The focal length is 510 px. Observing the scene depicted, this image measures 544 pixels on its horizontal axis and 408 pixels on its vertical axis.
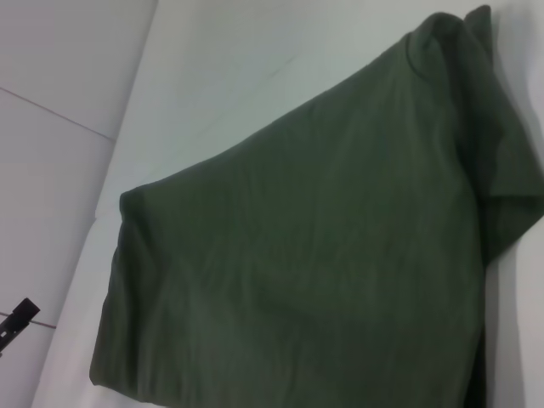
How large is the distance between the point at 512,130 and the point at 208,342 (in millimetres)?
283

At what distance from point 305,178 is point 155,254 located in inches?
9.12

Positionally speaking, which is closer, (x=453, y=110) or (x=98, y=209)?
(x=453, y=110)

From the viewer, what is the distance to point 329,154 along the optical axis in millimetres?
389

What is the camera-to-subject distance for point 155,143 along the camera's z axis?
0.822 meters

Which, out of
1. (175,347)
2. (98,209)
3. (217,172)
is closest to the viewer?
(175,347)

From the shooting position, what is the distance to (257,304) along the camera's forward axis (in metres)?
0.393

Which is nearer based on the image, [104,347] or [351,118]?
[351,118]

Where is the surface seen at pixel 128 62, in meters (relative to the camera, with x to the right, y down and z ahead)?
(-0.327, -0.320, 1.146)

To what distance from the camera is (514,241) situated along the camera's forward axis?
0.837 feet

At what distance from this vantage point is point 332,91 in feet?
1.393

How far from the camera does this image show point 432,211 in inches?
11.31

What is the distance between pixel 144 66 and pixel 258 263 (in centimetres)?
81.3

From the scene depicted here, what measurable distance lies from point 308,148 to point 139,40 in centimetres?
88.9

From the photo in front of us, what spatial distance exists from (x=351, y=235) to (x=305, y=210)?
0.066 metres

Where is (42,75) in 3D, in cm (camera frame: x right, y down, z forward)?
(-46.2, -25.9, 102.2)

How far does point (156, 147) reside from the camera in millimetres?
809

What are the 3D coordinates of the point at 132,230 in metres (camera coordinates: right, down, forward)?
(-0.160, 0.026, 0.570)

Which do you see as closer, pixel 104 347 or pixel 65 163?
pixel 104 347

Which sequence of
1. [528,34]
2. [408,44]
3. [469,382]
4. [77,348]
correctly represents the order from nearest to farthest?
[469,382]
[528,34]
[408,44]
[77,348]

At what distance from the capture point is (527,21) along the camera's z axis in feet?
0.988

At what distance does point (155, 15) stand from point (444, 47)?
3.348ft

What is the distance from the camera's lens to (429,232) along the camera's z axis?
28.4 centimetres
